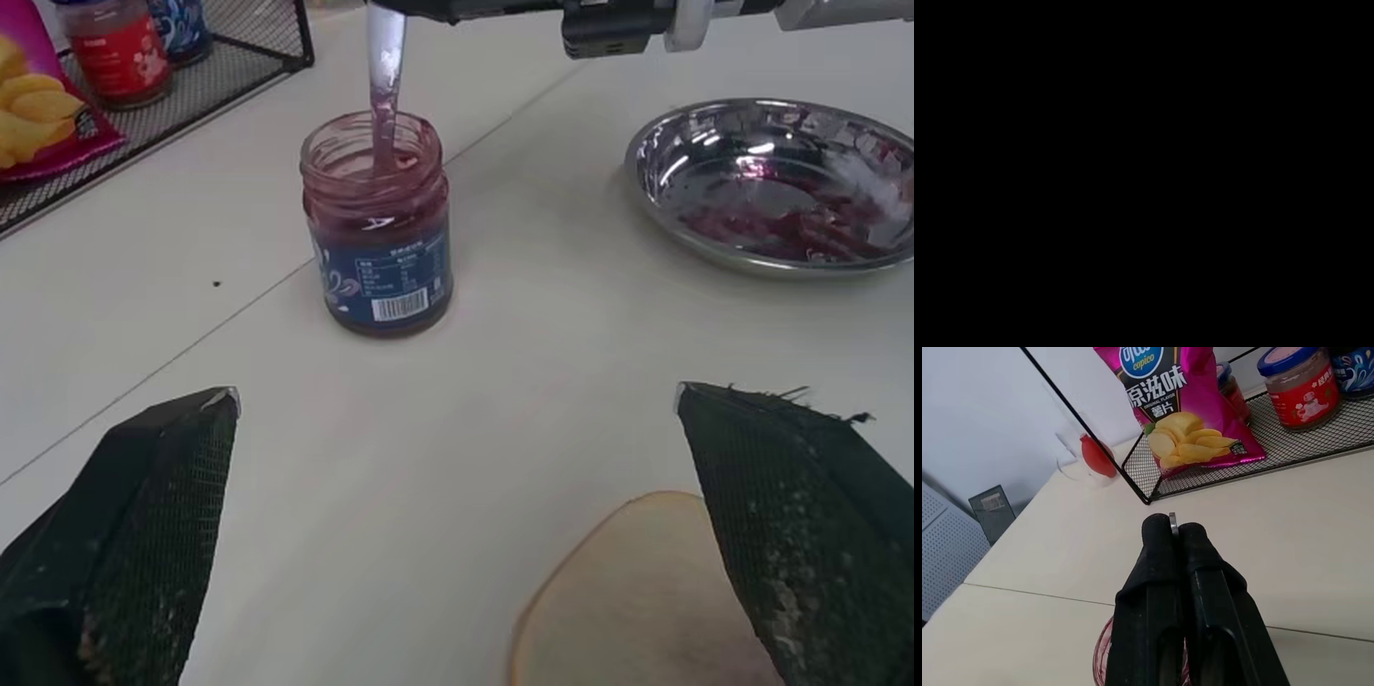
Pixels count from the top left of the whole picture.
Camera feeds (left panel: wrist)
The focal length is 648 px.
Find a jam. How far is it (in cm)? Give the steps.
Pixel: (374, 201)
Endpoints: (308, 227), (448, 220)
Size in pixels = sqrt((448 - 308)**2 + (227 - 220)**2) = 140 px
Real size ~ 5.4 cm
Distance from the camera = focal length * real size / size in pixels = 648 * 5.4 / 140 = 25.0 cm
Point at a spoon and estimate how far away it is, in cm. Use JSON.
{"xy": [383, 70], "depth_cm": 24.0}
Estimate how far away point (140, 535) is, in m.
0.066
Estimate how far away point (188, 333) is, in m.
0.293
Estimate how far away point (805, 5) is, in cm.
18.8
